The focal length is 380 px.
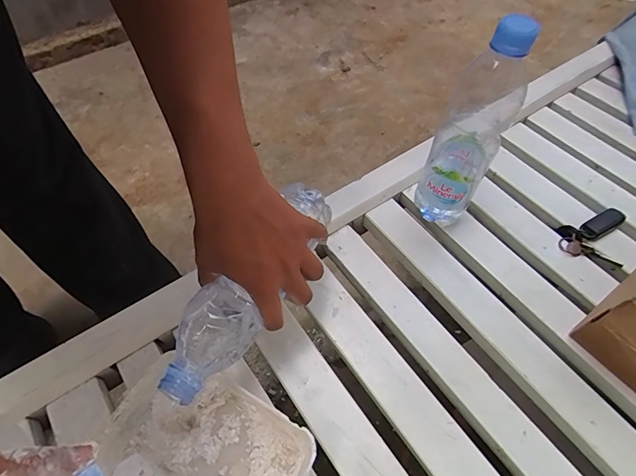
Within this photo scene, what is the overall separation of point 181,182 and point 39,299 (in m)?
0.432

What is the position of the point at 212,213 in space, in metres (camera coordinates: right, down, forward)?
(-0.079, -0.019, 0.288)

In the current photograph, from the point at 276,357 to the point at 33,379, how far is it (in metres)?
0.234

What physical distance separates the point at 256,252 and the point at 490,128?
0.291 m

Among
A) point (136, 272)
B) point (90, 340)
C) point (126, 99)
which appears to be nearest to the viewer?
point (90, 340)

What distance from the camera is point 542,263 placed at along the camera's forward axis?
0.468m

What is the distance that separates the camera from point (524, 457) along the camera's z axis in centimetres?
35.1

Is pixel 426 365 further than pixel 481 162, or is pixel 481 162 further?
pixel 481 162

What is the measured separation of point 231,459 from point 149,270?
0.423m

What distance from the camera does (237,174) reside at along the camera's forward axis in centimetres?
28.3

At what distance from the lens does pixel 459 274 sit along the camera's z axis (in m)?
0.458

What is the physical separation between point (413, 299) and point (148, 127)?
1.055 m

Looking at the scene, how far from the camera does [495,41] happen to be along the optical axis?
31.4 centimetres

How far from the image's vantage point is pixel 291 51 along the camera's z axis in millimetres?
1413

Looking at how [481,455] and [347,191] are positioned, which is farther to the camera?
[347,191]

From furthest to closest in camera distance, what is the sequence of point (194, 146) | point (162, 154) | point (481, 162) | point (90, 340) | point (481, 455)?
point (162, 154)
point (481, 162)
point (90, 340)
point (481, 455)
point (194, 146)

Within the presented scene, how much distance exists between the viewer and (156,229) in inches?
38.22

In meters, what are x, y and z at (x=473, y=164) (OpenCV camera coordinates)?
(0.190, -0.090, 0.468)

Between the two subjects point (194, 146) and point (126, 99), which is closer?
point (194, 146)

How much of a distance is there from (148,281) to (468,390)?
528 mm

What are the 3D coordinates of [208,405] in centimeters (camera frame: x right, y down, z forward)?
(-10.0, 15.4, 34.9)

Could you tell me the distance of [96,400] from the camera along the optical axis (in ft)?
1.255

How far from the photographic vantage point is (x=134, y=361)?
15.59 inches
